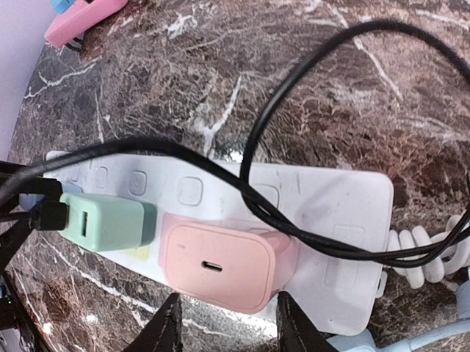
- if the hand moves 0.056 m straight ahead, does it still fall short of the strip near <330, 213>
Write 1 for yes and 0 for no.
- 0
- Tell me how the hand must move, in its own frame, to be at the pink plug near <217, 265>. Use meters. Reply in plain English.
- 0.004 m left, 0.022 m up and 0.001 m forward to reach the pink plug near <217, 265>.
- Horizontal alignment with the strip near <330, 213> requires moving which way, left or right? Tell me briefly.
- Right.
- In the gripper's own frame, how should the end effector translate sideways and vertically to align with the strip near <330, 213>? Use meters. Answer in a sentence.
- The sideways and vertical offset from the gripper's axis to the strip near <330, 213> is 0.044 m right and 0.028 m up.
